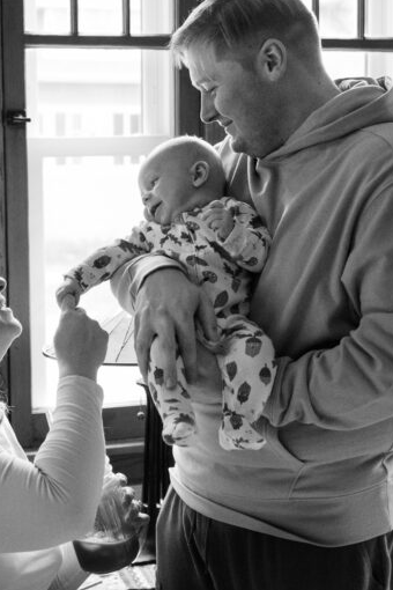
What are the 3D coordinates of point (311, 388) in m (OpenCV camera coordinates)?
(0.14, 0.12, 1.50)

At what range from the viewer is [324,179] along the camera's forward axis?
61.6 inches

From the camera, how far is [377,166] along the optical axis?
59.3 inches

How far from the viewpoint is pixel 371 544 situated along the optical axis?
1.63 metres

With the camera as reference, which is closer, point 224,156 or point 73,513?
point 73,513

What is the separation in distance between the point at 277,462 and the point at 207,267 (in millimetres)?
281

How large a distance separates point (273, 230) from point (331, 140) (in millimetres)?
156

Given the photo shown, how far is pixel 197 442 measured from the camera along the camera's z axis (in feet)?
5.56

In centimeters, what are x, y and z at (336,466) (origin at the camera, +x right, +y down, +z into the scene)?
(19, 23, 161)

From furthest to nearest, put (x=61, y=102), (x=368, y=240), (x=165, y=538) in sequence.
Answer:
1. (x=61, y=102)
2. (x=165, y=538)
3. (x=368, y=240)

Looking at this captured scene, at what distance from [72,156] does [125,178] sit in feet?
0.48

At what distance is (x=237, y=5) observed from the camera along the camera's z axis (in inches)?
62.9

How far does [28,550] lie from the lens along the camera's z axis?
1532 millimetres

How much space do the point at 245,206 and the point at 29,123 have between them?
1240 millimetres

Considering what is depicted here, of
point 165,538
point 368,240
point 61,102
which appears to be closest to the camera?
point 368,240

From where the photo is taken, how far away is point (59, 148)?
284cm

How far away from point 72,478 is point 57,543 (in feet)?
0.29

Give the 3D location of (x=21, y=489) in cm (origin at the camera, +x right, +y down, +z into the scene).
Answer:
(-23, 25, 151)

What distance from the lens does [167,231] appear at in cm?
176

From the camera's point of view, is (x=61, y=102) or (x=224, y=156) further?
(x=61, y=102)

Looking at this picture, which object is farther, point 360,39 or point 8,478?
point 360,39

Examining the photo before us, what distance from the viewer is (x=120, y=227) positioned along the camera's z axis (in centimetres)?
292

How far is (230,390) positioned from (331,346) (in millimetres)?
154
